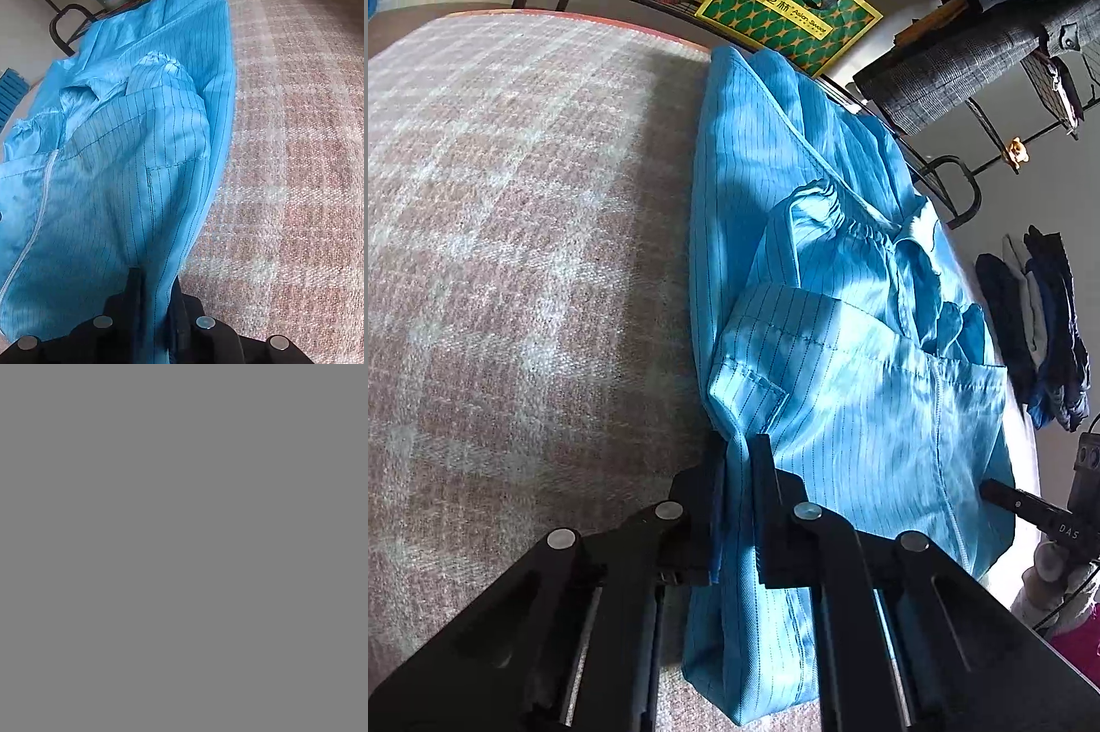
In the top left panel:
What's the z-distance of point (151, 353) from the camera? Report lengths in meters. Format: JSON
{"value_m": 0.084}
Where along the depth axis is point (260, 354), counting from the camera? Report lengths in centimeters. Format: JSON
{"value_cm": 6.1}
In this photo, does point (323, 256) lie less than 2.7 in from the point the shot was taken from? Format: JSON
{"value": false}
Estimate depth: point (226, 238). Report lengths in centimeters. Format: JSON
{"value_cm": 13.6}
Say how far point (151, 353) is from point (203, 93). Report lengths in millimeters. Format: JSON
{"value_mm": 159}
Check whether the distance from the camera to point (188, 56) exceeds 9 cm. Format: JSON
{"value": true}
